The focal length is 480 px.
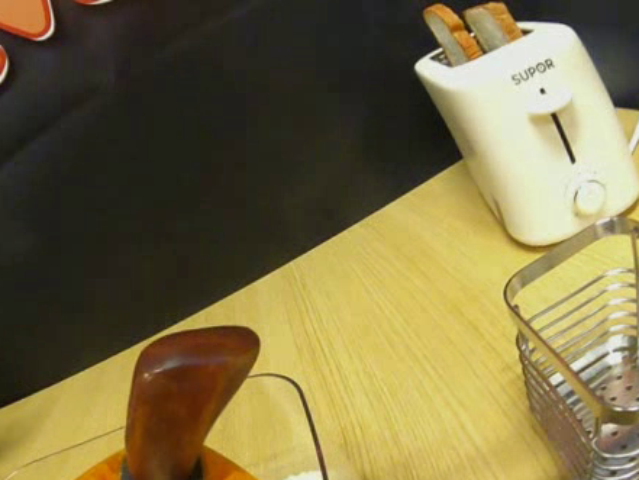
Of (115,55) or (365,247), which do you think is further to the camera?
(365,247)

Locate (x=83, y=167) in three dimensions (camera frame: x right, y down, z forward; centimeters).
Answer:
(-23.4, -8.7, 42.2)

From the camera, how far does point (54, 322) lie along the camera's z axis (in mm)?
487

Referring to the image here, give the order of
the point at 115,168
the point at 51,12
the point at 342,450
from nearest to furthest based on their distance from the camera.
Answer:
the point at 342,450 < the point at 51,12 < the point at 115,168

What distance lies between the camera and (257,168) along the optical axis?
0.477 meters

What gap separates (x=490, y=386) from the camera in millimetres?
276

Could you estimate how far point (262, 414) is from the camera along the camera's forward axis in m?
0.346

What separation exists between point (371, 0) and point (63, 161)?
373mm

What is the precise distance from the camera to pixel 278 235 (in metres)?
0.522

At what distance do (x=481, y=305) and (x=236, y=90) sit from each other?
31.1cm

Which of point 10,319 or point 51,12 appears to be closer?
point 51,12

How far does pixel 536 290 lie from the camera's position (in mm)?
323

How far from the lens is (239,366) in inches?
3.69

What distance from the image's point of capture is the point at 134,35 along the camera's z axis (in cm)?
37.8

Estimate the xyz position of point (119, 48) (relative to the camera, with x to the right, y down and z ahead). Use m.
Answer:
(-0.175, -0.211, 0.380)

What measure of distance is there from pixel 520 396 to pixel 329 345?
183 mm

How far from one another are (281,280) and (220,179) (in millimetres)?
152

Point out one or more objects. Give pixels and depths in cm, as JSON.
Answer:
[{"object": "wooden spoon", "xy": [180, 405], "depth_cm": 9.2}]
